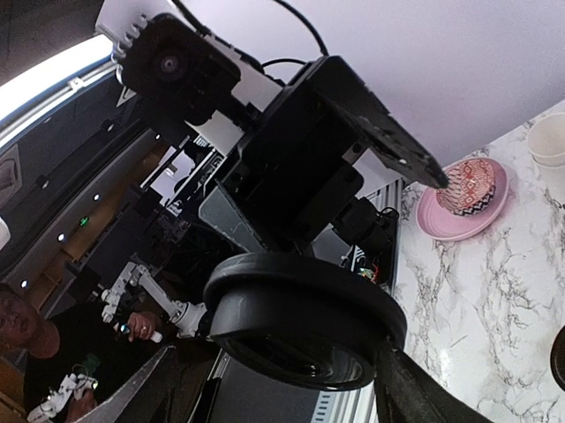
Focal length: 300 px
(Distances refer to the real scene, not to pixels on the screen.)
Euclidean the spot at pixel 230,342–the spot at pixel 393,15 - 628 millimetres
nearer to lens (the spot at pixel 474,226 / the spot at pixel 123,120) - the spot at pixel 474,226
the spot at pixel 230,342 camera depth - 112 millimetres
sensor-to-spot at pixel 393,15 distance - 488 millimetres
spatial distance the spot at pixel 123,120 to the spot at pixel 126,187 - 934 millimetres
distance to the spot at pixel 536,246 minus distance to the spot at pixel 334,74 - 200 millimetres
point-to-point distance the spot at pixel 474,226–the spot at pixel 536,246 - 119 millimetres
